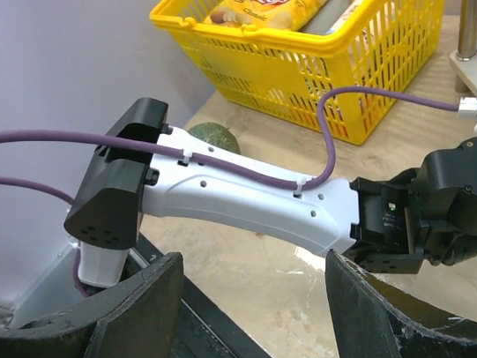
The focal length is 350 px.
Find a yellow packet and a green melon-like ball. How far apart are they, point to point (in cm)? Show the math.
Yellow packet: pixel (288, 15), depth ≈ 62.1 cm
Green melon-like ball: pixel (212, 132), depth ≈ 60.5 cm
Offset across the image ≈ 25.6 cm
Depth offset = 62.1 − 60.5 = 1.6 cm
Total distance = √(offset across the image² + depth offset²) = √(25.6² + 1.6²) = 25.6 cm
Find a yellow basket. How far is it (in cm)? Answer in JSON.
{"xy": [275, 72], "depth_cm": 54.7}
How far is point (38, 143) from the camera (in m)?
0.68
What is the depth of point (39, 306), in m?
0.74
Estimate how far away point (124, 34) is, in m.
0.70
